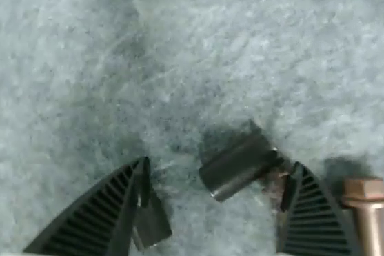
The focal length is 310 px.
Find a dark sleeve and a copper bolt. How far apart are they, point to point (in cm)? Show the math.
Dark sleeve: pixel (238, 162), depth ≈ 12.8 cm
Copper bolt: pixel (361, 208), depth ≈ 11.4 cm
Offset in the image plane ≈ 4.5 cm
Depth offset = 12.8 − 11.4 = 1.4 cm
Straight-line distance = √(offset in the image plane² + depth offset²) = √(4.5² + 1.4²) = 4.7 cm
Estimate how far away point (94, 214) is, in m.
0.094
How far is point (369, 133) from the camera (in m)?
0.126
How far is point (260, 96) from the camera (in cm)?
14.2
